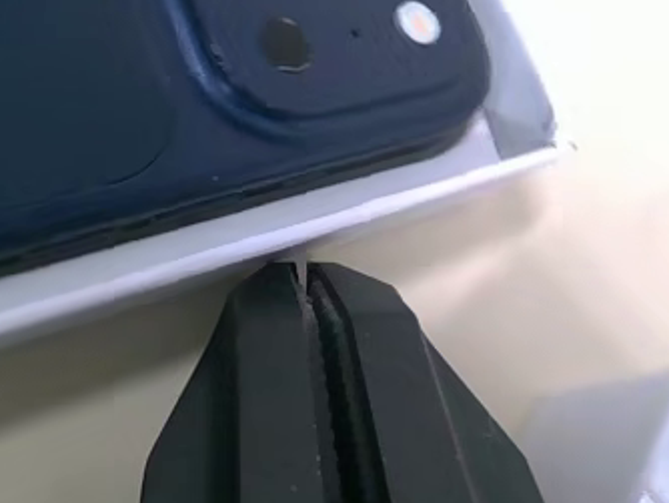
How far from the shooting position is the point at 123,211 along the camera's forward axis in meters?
0.077

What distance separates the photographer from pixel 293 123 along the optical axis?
9.1 cm

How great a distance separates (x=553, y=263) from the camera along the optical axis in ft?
0.441

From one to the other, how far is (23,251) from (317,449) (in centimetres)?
3.4

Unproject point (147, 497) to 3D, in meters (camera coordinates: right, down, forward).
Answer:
(-0.015, 0.020, 0.061)

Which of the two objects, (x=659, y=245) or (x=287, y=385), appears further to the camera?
(x=659, y=245)

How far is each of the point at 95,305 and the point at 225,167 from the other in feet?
0.066

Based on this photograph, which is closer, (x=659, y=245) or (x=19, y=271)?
(x=19, y=271)

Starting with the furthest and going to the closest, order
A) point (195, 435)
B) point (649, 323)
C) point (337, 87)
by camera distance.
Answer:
point (649, 323) → point (337, 87) → point (195, 435)

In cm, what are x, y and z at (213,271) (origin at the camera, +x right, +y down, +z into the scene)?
(-1.5, 0.2, 9.4)

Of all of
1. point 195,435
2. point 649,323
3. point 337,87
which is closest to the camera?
point 195,435

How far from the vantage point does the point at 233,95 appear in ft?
0.286

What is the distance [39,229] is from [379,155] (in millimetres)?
44

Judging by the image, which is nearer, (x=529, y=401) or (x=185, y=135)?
(x=185, y=135)

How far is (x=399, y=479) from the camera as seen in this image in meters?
0.062

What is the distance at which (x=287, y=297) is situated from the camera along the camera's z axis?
3.06 inches

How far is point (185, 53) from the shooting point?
0.086m

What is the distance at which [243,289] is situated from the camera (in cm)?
7.8

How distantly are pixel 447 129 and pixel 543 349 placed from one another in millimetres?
42

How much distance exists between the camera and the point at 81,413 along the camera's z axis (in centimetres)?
8.8

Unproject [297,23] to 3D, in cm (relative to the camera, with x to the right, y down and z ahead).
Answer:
(-0.4, -2.7, 9.3)

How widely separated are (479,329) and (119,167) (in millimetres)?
66
